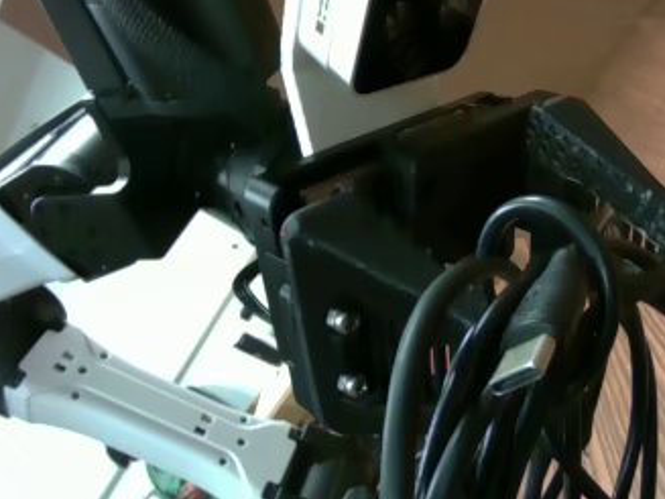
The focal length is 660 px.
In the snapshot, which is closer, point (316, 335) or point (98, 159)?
point (316, 335)

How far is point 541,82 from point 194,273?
2.084 metres

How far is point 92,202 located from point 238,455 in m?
0.255

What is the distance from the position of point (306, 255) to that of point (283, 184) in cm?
3.4

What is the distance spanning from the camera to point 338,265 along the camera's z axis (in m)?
0.149

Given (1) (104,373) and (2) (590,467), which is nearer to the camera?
(2) (590,467)

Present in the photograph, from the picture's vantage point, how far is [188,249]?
2.731 m

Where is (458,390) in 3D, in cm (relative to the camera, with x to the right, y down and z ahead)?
(1.7, 1.9, 8.7)

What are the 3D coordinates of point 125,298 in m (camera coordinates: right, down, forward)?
(-0.830, 0.203, 2.797)

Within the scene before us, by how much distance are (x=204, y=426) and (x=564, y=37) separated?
0.686 metres

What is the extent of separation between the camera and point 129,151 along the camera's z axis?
25.8 centimetres

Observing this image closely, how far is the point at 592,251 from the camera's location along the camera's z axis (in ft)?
0.341

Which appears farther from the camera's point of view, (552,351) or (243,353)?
(243,353)

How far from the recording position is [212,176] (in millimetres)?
250

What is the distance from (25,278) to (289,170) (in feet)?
0.688

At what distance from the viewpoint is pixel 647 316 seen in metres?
0.461

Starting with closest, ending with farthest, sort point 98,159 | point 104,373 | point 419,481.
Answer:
point 419,481, point 98,159, point 104,373

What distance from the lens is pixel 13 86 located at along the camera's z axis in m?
2.307

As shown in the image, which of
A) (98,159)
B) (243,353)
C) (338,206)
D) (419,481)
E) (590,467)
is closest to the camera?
(419,481)

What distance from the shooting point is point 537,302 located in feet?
0.311

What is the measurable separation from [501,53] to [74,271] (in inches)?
28.17

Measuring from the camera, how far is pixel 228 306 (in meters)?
2.783

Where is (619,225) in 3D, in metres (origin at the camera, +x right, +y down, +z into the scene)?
(0.085, -0.007, 0.187)
